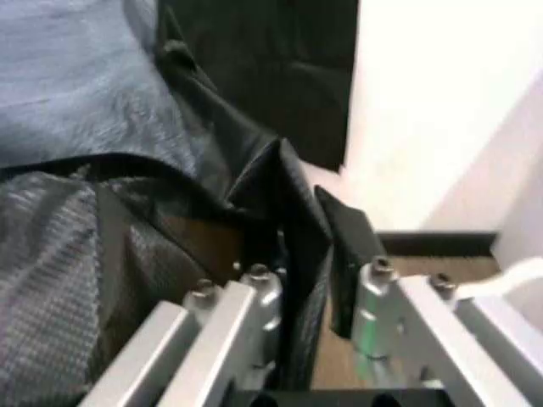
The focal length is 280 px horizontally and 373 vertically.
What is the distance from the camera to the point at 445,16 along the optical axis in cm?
35.8

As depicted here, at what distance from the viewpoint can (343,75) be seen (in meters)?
0.35

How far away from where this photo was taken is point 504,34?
36.4 cm

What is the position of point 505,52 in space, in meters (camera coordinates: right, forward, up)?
(0.329, 0.374, 0.160)

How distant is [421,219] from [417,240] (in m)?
0.04

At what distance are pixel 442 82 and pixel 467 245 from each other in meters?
0.29

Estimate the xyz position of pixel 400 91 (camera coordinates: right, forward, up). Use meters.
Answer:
(0.202, 0.412, 0.131)

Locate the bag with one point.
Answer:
(293, 246)

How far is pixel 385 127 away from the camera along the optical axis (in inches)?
17.47

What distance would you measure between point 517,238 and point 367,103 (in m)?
0.36

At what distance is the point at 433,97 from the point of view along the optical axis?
0.41m

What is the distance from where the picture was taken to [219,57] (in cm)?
37.5

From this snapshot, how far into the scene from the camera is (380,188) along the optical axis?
506 millimetres

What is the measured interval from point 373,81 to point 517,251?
37.6 centimetres

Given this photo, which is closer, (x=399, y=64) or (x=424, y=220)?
(x=399, y=64)

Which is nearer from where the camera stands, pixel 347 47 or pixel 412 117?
pixel 347 47

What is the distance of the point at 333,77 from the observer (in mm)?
360

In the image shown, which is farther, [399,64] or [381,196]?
[381,196]
